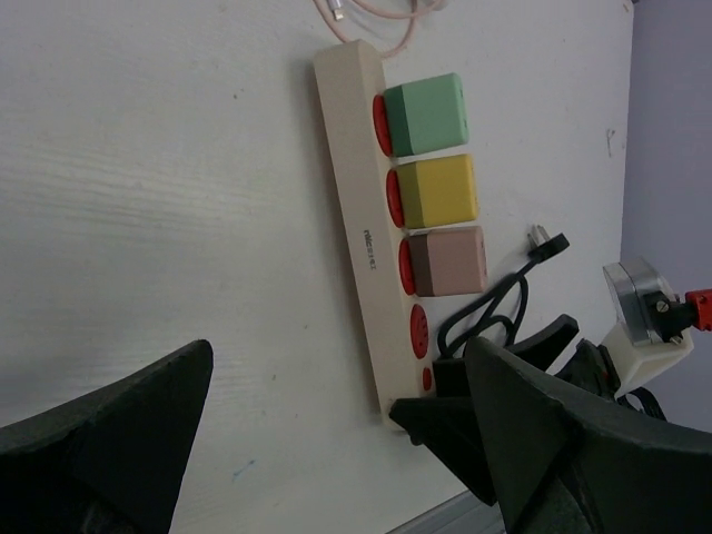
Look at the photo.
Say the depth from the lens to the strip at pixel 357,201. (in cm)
Roughly 26.6 centimetres.

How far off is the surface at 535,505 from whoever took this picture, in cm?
Around 9.5 centimetres.

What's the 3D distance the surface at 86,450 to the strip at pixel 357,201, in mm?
Just about 209 millimetres.

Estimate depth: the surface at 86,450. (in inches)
That's 3.0 inches.

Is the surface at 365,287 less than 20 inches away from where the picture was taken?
Yes.

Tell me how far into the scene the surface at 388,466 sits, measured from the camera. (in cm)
It's 33.1 centimetres away.

